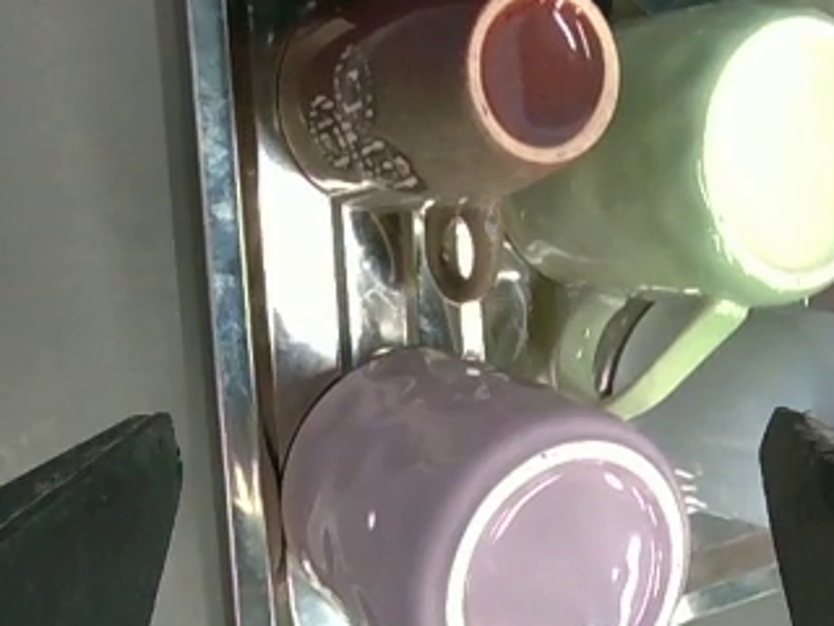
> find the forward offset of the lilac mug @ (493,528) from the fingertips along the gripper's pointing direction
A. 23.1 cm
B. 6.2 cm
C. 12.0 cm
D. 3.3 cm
D. 3.3 cm
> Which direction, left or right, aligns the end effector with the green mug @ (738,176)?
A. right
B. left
A. right
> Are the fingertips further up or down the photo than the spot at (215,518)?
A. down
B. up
B. up
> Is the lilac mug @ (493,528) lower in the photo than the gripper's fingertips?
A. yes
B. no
A. yes
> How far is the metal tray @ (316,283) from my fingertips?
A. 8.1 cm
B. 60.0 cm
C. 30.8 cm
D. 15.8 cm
D. 15.8 cm
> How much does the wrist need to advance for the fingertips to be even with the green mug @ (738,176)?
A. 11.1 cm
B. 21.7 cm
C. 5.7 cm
A. 11.1 cm
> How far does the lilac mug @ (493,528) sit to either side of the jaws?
Right 0.7 cm
